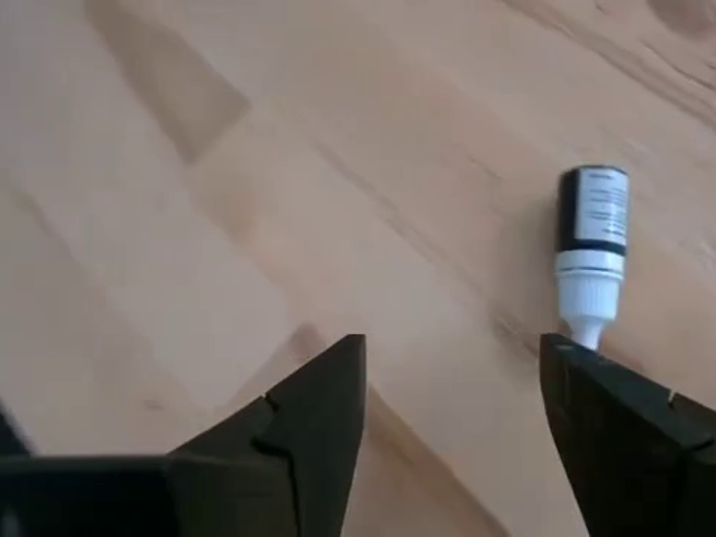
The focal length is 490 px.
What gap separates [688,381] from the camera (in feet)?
0.414

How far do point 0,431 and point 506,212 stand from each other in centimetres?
18.5

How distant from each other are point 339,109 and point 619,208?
0.100 m

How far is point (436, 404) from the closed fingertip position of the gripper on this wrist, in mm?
42

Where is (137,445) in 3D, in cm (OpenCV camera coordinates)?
(-7.0, 5.7, 16.3)

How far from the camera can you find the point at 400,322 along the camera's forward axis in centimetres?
15.1

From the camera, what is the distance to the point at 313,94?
7.01 inches

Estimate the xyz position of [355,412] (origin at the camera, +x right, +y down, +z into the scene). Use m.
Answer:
(0.000, 0.027, 0.093)

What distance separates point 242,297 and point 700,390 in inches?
5.60

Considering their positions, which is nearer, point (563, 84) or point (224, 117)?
point (563, 84)

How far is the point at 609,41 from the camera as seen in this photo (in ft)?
0.509

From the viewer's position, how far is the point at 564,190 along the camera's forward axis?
0.132 m

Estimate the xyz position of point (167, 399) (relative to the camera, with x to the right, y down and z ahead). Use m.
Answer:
(-0.062, 0.043, 0.165)

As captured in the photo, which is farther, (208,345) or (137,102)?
(137,102)

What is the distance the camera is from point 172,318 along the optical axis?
171mm

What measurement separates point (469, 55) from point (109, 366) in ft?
0.537

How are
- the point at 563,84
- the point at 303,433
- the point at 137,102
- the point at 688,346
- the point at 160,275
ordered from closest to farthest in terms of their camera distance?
the point at 303,433
the point at 688,346
the point at 563,84
the point at 160,275
the point at 137,102

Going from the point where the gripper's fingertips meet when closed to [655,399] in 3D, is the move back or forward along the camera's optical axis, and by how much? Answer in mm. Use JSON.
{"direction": "back", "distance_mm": 39}

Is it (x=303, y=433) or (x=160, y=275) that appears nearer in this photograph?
(x=303, y=433)

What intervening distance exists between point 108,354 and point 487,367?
0.128 metres

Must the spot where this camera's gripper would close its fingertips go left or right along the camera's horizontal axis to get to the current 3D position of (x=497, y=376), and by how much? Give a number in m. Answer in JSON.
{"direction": "right", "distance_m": 0.019}

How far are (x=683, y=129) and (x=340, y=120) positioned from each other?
11.3cm

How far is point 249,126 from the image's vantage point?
0.181m

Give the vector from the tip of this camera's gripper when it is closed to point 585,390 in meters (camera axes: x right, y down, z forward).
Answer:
(0.016, 0.002, -0.029)

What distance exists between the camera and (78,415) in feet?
0.562

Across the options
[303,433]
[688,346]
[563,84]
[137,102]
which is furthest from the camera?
[137,102]

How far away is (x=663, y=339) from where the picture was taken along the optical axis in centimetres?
13.0
